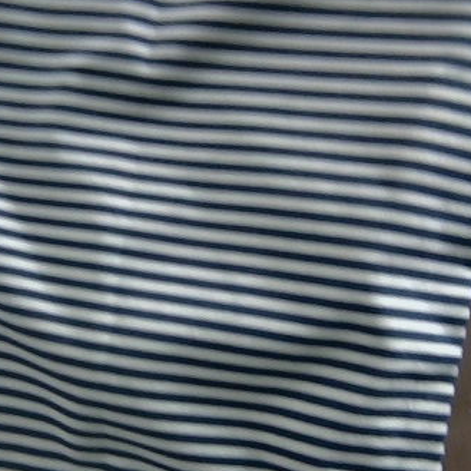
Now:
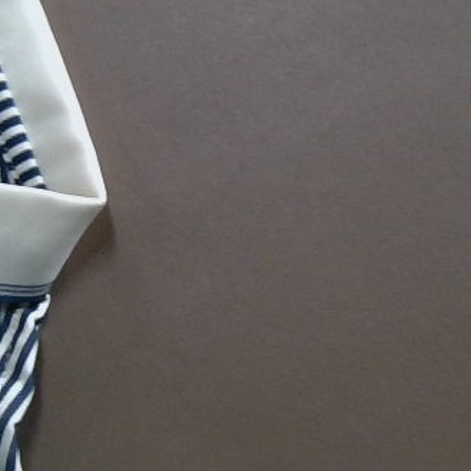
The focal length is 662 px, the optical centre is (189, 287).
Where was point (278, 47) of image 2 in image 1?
out of view
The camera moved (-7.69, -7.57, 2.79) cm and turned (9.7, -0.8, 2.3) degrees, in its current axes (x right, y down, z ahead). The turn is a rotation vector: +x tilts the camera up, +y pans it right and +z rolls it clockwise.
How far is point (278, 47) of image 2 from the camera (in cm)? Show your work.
Match in image 1: out of view, so can't triangulate
Depth by eye ≈ 22.9 cm
